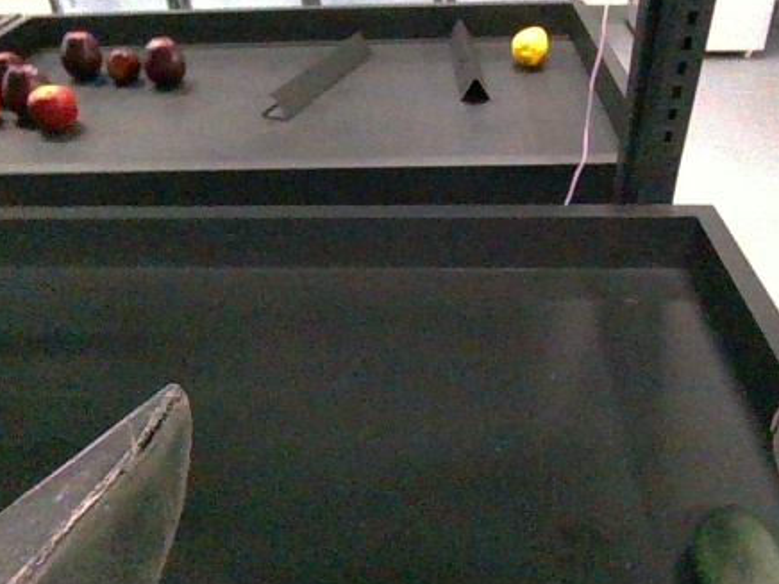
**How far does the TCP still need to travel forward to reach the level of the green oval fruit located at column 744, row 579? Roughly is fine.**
Approximately 8 inches.

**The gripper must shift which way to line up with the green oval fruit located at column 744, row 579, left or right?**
Right.

